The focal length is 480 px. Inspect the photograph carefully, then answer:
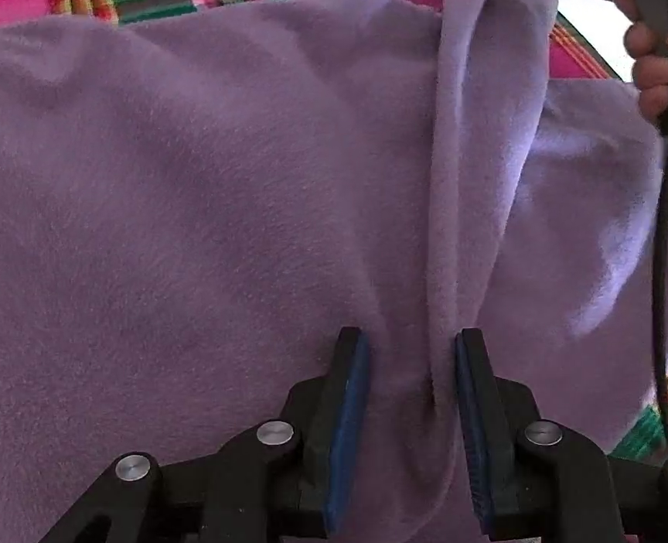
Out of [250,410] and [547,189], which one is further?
[547,189]

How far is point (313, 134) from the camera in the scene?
148 mm

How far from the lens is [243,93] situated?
0.480 ft

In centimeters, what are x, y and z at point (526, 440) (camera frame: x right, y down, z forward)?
(3.2, 3.0, 7.4)

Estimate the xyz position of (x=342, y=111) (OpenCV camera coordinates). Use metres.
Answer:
(0.002, -0.055, 0.159)

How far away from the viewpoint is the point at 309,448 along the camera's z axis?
80 millimetres

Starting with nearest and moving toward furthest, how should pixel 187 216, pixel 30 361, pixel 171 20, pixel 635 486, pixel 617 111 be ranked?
pixel 635 486 → pixel 30 361 → pixel 187 216 → pixel 171 20 → pixel 617 111

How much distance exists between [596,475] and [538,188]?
5.60 inches

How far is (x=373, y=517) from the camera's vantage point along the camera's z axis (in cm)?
10.9

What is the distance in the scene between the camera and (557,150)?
0.634ft

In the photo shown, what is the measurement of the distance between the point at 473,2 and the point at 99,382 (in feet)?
0.741

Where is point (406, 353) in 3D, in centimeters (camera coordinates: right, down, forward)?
(2.0, 2.3, 13.2)

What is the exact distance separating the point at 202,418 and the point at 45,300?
0.051 meters

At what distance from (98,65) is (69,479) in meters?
0.122

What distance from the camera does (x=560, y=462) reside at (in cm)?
6.7

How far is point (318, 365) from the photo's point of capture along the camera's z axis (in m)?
0.124

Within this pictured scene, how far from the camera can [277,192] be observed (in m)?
0.135

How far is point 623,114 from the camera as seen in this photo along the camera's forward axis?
223mm

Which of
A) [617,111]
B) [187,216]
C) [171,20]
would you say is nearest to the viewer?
[187,216]

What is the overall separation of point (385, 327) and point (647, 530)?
8.8 cm

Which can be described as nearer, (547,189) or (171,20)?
(171,20)

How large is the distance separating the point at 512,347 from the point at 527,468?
76mm
